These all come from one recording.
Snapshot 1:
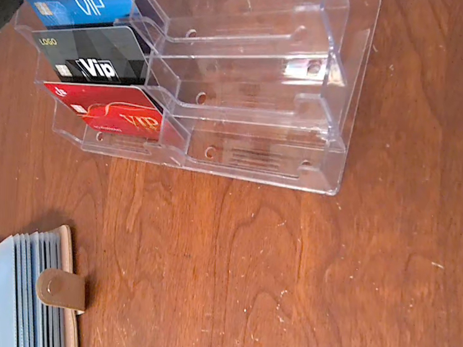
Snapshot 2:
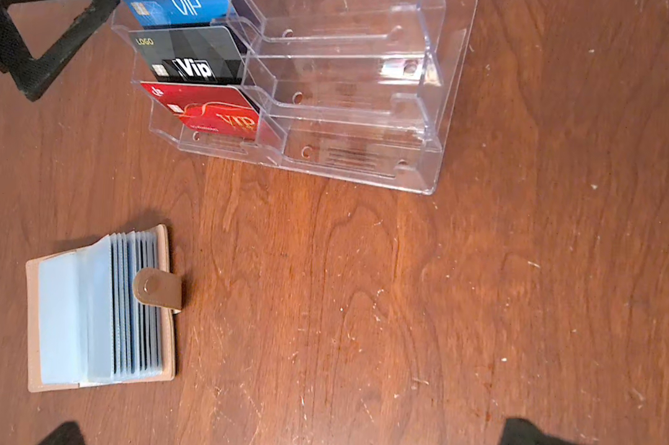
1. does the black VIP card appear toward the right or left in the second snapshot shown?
Left.
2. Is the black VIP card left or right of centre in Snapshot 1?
Left.
